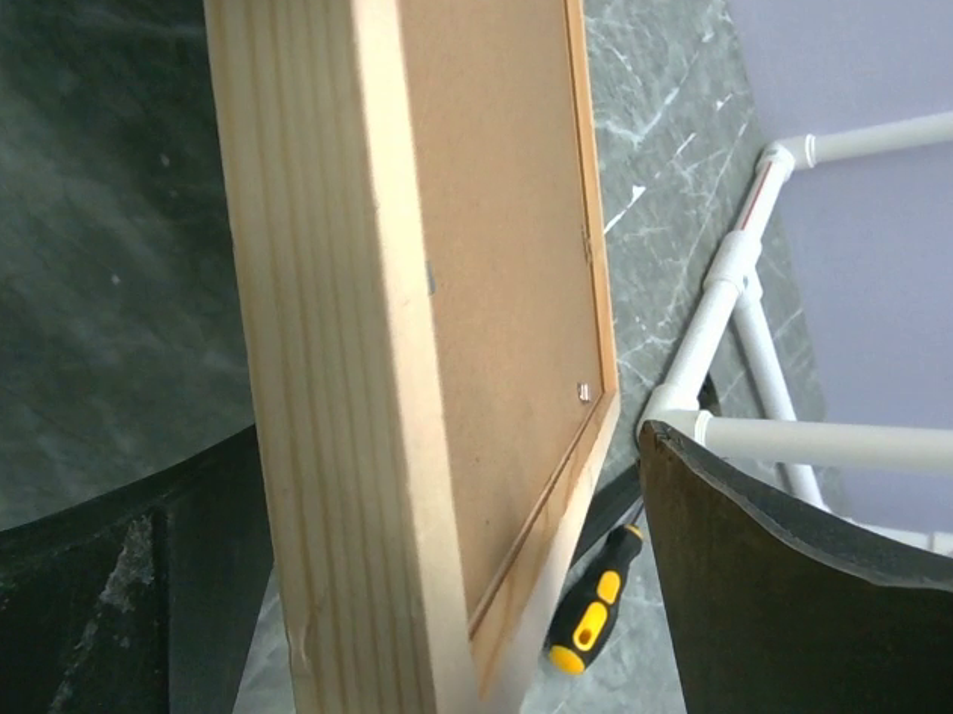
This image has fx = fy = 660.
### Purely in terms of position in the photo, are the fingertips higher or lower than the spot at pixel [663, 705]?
Higher

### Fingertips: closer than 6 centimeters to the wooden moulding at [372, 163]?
No

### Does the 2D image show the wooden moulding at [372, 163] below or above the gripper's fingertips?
Above

